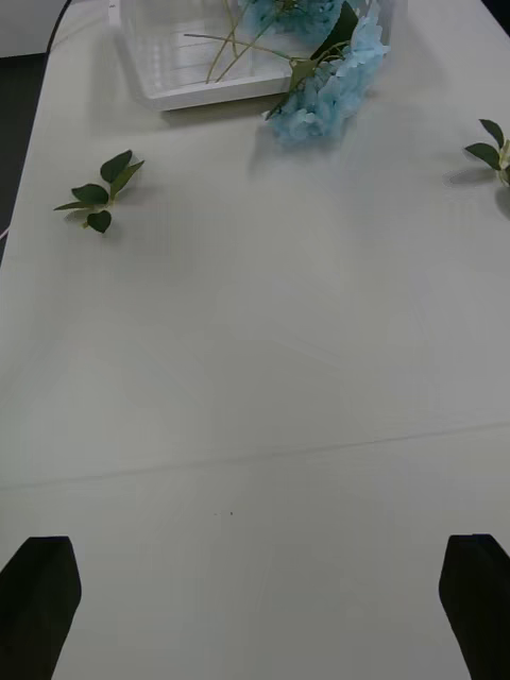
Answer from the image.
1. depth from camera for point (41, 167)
Point (41, 167) has a depth from the camera of 56.2 centimeters.
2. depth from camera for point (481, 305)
Point (481, 305) has a depth from the camera of 41.2 centimeters.
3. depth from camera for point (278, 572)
Point (278, 572) has a depth from the camera of 31.4 centimeters.
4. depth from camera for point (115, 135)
Point (115, 135) has a depth from the camera of 58.3 centimeters.
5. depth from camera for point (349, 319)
Point (349, 319) has a depth from the camera of 41.4 centimeters.
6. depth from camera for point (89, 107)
Point (89, 107) has a depth from the camera of 62.1 centimeters.
